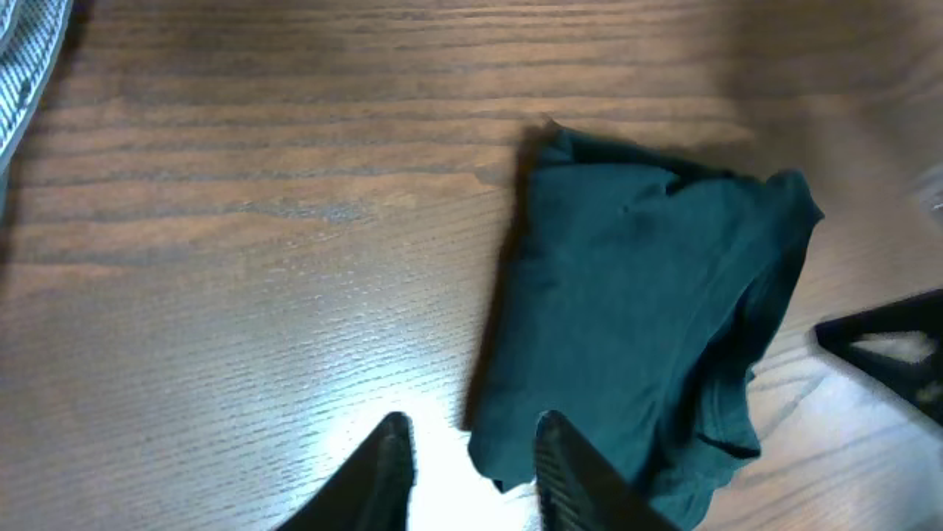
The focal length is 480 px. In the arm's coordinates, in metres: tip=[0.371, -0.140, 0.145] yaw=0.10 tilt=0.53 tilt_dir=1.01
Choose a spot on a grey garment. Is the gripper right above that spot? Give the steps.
Grey garment: at (31, 27)
Where the gripper would land: (369, 319)
Gap right in the image: about -0.120 m
Gap up in the image: about 0.110 m
Image right, in the arm's axes = (cos(yaw), sin(yaw)) = (cos(0.10), sin(0.10)) = (0.995, 0.100)
Image up, in the arm's axes = (-sin(yaw), cos(yaw)) = (-0.100, 0.995)
Move = gap right * image right + gap up * image up = -0.120 * (0.995, 0.100) + 0.110 * (-0.100, 0.995) = (-0.130, 0.097) m
Target = tip + move = (0.371, -0.140) + (-0.130, 0.097) = (0.241, -0.043) m
Length of the move = sqrt((-0.130)^2 + 0.097^2) = 0.162 m
Lined up (within 0.02 m)? 0.162 >= 0.02, so no
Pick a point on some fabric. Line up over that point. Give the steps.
Fabric: at (656, 264)
Where the gripper would land: (369, 319)
Gap right in the image: about 0.140 m
Gap up in the image: about 0.028 m
Image right, in the arm's axes = (cos(yaw), sin(yaw)) = (cos(0.10), sin(0.10)) = (0.995, 0.100)
Image up, in the arm's axes = (-sin(yaw), cos(yaw)) = (-0.100, 0.995)
Move = gap right * image right + gap up * image up = 0.140 * (0.995, 0.100) + 0.028 * (-0.100, 0.995) = (0.137, 0.042) m
Target = tip + move = (0.371, -0.140) + (0.137, 0.042) = (0.508, -0.098) m
Length of the move = sqrt(0.137^2 + 0.042^2) = 0.143 m
Lined up to begin with (within 0.02 m)? 0.143 >= 0.02, so no
